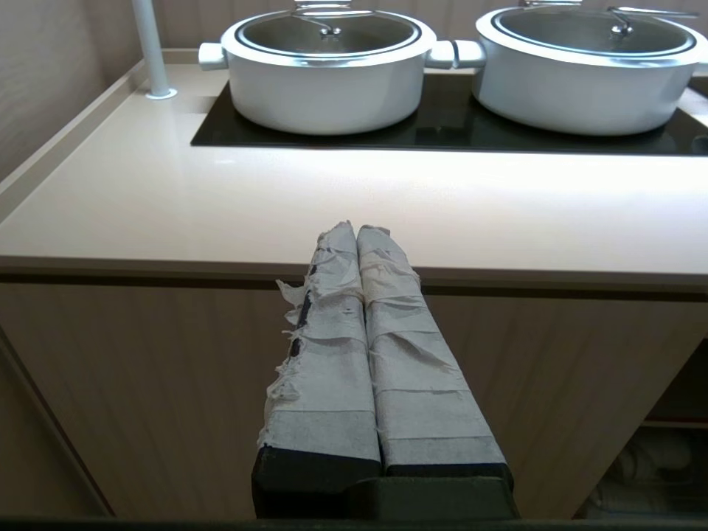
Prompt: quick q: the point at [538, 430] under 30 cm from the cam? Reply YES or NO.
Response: NO

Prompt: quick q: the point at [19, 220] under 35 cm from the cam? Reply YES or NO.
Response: NO

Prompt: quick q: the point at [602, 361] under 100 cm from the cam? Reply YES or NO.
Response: YES

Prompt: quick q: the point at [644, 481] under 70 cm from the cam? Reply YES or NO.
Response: NO

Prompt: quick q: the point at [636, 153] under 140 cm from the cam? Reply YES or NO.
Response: YES

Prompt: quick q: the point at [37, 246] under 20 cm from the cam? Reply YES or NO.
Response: NO

